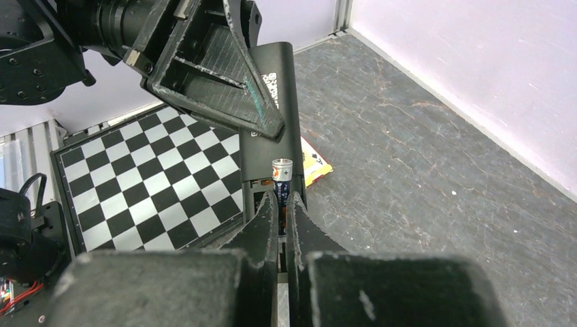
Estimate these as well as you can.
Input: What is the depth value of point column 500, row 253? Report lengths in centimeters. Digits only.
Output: 42.5
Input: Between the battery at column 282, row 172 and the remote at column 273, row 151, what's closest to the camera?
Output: battery
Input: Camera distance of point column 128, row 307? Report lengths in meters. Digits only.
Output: 0.031
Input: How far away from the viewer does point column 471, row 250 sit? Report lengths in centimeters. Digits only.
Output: 42.8
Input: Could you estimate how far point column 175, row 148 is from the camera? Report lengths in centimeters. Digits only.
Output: 52.1
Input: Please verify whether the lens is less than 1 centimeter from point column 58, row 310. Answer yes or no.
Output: No
